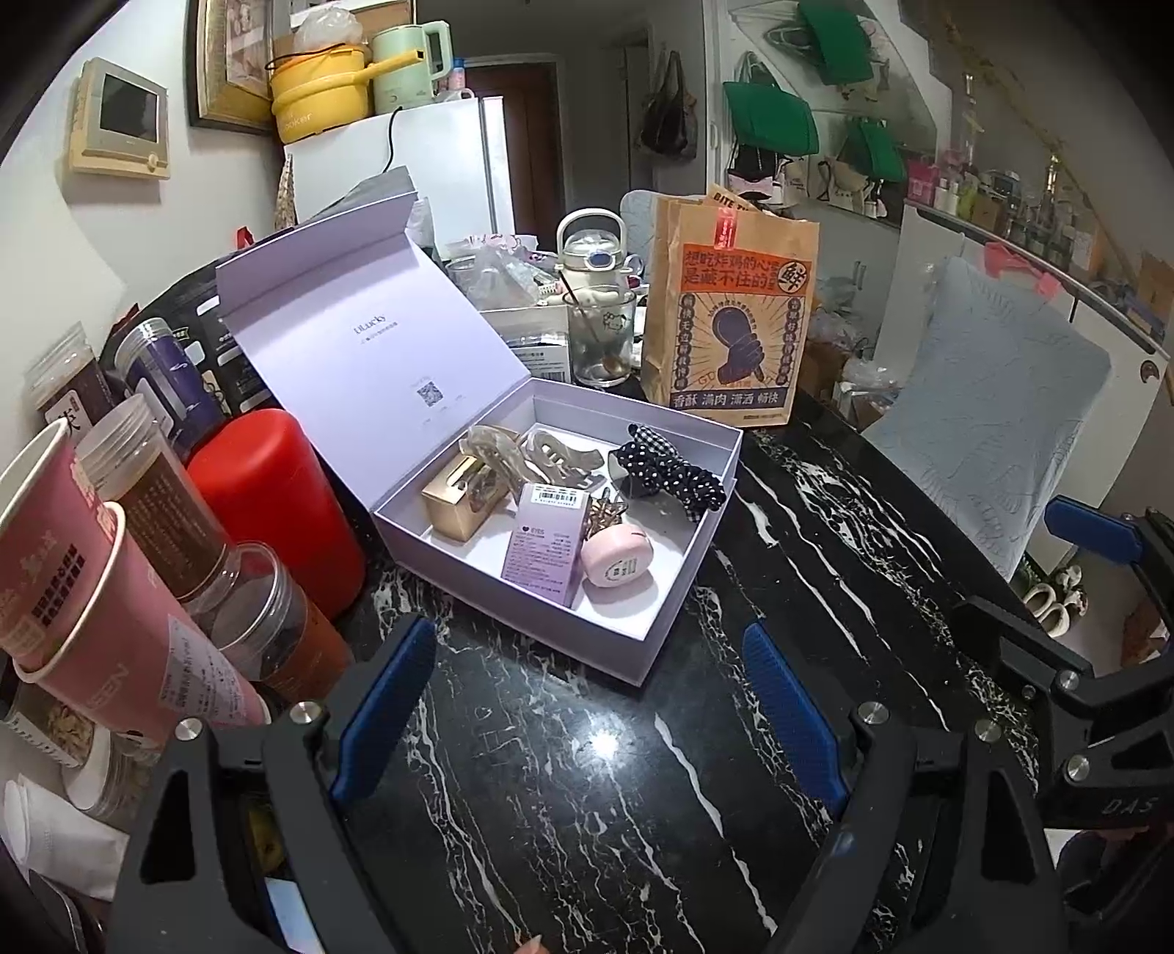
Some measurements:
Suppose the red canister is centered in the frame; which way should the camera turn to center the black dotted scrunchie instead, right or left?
Right
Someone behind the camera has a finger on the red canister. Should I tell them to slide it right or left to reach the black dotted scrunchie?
Right
